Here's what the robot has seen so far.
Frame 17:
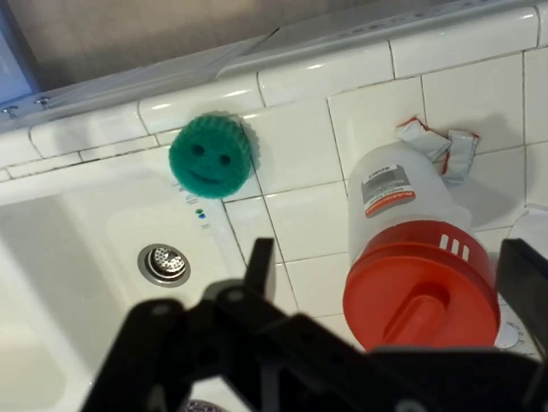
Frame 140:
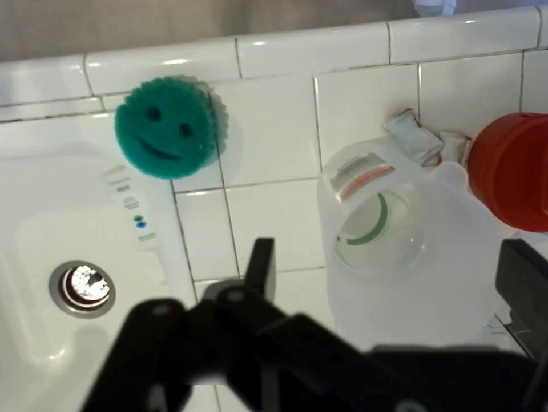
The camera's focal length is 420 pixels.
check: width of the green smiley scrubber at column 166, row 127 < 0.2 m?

Yes

